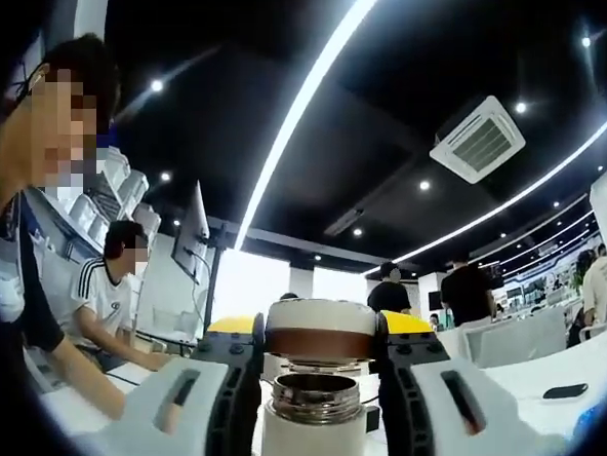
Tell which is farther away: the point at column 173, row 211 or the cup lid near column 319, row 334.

The point at column 173, row 211

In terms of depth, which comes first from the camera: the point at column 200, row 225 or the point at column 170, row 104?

The point at column 200, row 225

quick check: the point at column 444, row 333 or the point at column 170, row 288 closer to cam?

The point at column 444, row 333

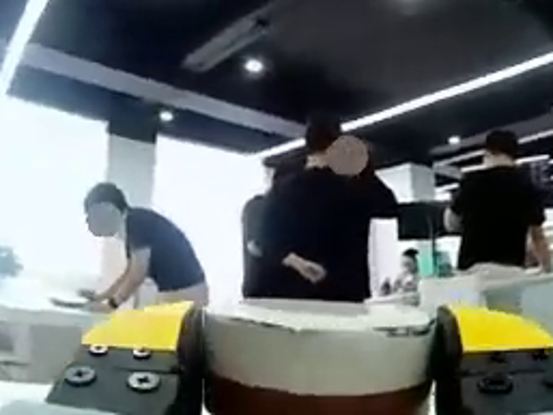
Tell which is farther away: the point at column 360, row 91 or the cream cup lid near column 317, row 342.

The point at column 360, row 91

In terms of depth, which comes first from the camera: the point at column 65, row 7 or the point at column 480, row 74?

The point at column 65, row 7

